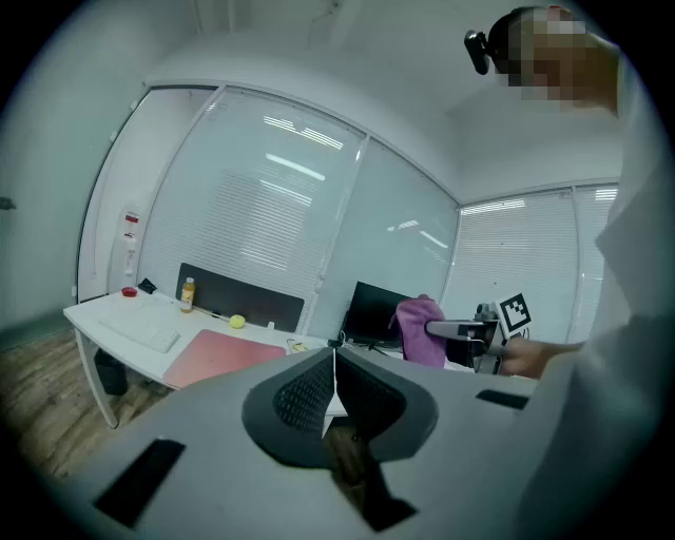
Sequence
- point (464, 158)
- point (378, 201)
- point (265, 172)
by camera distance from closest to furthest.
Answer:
point (265, 172)
point (378, 201)
point (464, 158)

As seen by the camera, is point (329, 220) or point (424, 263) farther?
point (424, 263)

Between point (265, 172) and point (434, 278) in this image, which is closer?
point (265, 172)

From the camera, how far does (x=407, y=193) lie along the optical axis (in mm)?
1187

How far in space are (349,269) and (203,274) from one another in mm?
922

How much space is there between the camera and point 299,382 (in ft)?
0.22

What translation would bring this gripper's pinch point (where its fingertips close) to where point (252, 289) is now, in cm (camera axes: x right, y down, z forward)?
(-49.1, 5.8, 76.8)

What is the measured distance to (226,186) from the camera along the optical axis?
2.637 ft

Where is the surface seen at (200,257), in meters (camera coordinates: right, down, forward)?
(-0.805, -0.078, 0.795)

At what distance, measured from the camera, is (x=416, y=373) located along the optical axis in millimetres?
66

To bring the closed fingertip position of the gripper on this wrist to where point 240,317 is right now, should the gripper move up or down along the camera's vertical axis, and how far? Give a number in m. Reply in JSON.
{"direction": "down", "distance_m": 0.216}

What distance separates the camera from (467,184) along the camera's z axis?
135.6cm

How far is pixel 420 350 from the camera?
0.837ft

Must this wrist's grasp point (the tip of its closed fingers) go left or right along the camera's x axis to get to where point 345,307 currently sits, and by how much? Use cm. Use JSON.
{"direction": "right", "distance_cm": 6.7}

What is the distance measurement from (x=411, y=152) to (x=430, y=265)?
103.6 centimetres

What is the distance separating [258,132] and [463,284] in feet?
6.83

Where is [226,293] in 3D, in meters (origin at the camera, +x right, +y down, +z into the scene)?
(-0.638, 0.136, 0.831)

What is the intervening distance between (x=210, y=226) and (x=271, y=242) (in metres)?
0.40

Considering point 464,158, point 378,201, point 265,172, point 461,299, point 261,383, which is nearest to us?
point 261,383

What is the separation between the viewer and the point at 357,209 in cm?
106.7

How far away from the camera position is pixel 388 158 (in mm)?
1113

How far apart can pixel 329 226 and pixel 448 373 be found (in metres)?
1.03

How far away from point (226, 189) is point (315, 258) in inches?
28.37

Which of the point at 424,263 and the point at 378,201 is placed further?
the point at 424,263

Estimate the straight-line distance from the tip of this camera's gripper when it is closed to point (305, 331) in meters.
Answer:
0.99

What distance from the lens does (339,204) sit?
1030 millimetres

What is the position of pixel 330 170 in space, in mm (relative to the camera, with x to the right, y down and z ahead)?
(-28, -693, 993)
